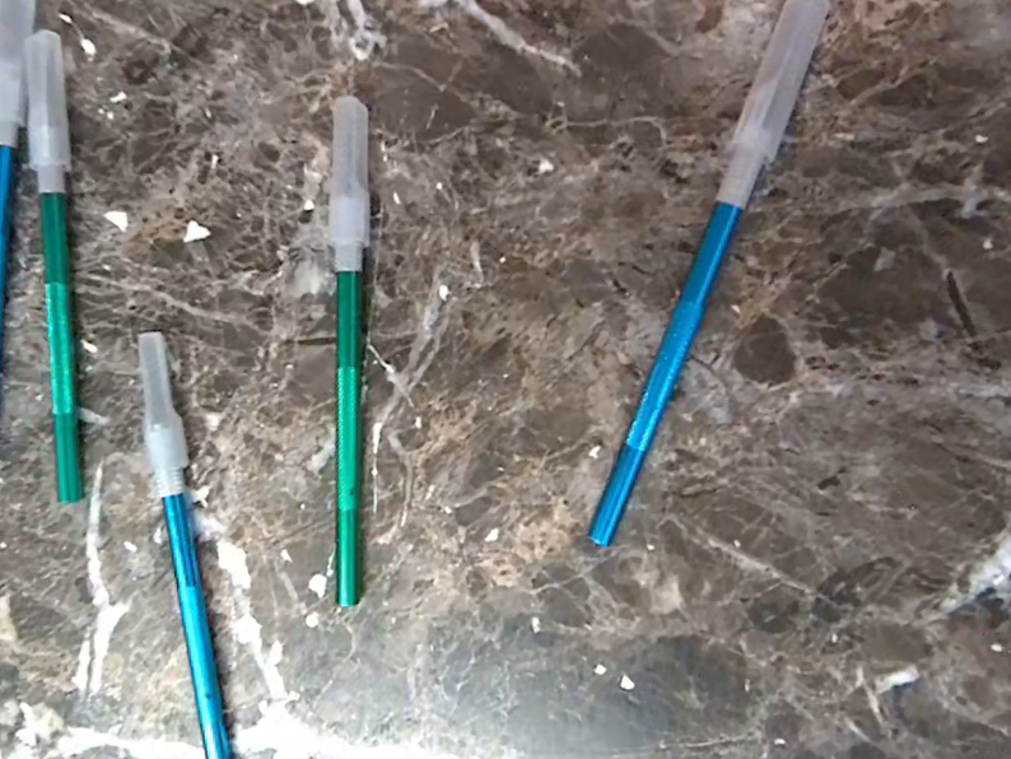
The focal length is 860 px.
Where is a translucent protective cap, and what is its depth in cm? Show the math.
Location: (162, 428)
Endpoints: (143, 333), (175, 492)
Apparent size = √((175 − 143)² + (492 − 333)²) = 162 px
Actual size ≈ 4.8 cm
Depth = focal length × actual size / apparent size = 860 × 4.8 / 162 = 25.5 cm
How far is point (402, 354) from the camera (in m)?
0.26
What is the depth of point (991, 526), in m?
0.23
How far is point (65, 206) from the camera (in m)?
0.28
